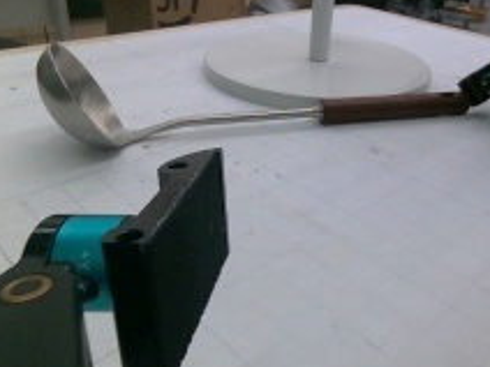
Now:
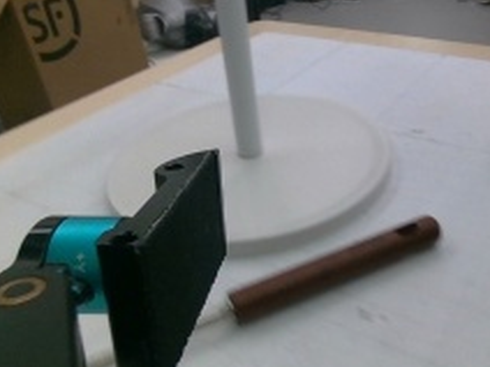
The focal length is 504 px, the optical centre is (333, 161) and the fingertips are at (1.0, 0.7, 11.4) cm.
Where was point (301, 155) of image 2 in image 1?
[359, 68]
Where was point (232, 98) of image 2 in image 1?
[313, 28]
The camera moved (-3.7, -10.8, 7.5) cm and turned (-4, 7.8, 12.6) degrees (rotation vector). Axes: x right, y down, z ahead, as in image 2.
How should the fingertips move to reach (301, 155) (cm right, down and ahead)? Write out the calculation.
Match in image 1: (359, 68)
Lens distortion: small
Corrected for the turn = (359, 68) rotated by (4, -7.8, -12.6) degrees = (265, 35)
Shift in y = 35 - 155 = -120 px
Pixels from centre = 35 - 161 = -126 px
Depth = (focal length · move down - pixels from centre · move ahead) / shift = (504 · (-10.8) - (-126) · 7.5) / (-120) = (-5443.2 - (-945)) / (-120) = -4498.2 / (-120) = 37.5 cm
Right of the camera = (x - centre x) · depth / focal length = (301 - 333) · 37.5 / 504 = -2.4 cm
Down from the camera = (y - centre y) · depth / focal length = (155 - 161) · 37.5 / 504 = -0.4 cm
From the fingertips = (right, down, depth) - fingertips = (-2.4, -0.4, 37.5) - (1.0, 0.7, 11.4) = (-3.4, -1.1, 26.1) cm
Between the fingers? no
